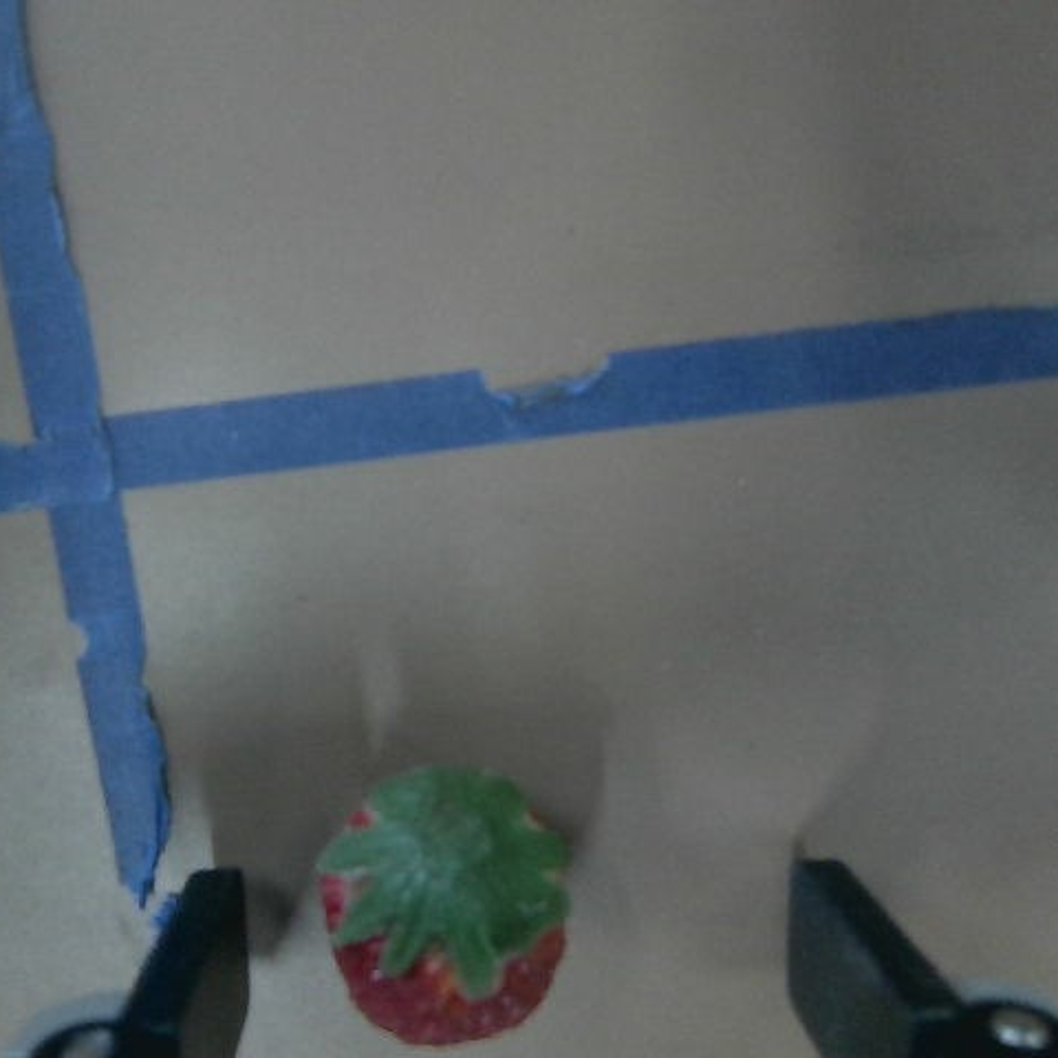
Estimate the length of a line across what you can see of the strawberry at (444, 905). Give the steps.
Actual span: about 2.9 cm
Opposite edges: (325, 905), (567, 905)
Span in the image = 567 - 325 = 242 px
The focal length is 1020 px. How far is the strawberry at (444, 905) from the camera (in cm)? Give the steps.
Depth = focal length * actual span / span in the image = 1020 * 2.9 / 242 = 12.2 cm
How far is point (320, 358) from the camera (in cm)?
13.4
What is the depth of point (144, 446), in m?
0.14
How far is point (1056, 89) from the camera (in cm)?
12.7
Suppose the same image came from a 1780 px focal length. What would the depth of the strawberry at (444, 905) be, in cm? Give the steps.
Depth = focal length * actual span / span in the image = 1780 * 2.9 / 242 = 21.3 cm
